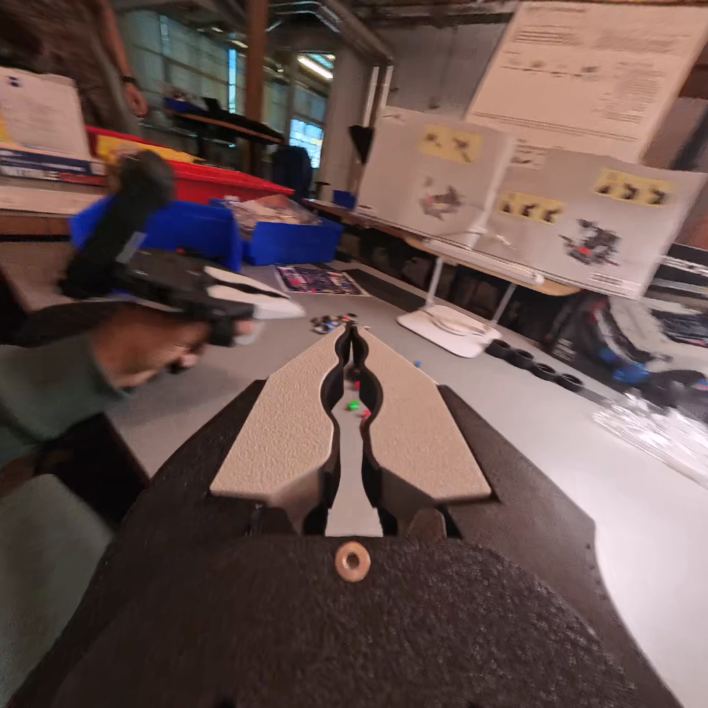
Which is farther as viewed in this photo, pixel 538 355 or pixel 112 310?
pixel 538 355

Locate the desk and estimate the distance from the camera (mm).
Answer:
(536,440), 385 mm

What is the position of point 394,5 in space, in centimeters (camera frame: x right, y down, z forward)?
(49.6, -432.5, 368.5)

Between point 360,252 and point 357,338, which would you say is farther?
point 360,252

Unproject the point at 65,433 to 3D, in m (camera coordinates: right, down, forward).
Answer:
(-0.244, 0.067, 0.251)

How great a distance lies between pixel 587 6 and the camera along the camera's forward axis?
19.36 inches

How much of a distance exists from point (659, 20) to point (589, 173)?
25.0cm

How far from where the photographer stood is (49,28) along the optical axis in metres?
1.09

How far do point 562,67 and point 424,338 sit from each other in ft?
1.65

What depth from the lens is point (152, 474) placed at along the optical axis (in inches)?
9.26

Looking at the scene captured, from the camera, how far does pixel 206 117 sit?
2963mm

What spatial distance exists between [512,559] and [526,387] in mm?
520

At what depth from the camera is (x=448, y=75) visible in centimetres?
408.1

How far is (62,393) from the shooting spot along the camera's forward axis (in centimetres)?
23.3

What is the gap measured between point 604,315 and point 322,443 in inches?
27.38

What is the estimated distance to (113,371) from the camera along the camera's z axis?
0.25 metres

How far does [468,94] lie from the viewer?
13.160ft

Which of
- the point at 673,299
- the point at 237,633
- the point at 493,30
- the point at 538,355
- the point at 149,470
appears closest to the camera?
the point at 237,633
